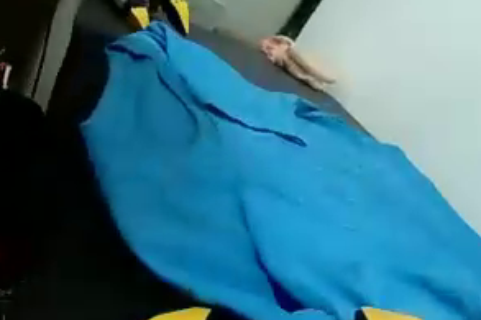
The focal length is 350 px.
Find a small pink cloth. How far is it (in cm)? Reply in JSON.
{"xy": [278, 48], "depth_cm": 85.0}
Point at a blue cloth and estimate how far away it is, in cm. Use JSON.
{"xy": [291, 220], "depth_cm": 21.3}
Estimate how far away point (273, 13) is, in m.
1.175
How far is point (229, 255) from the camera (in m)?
0.155
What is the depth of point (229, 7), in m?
1.090
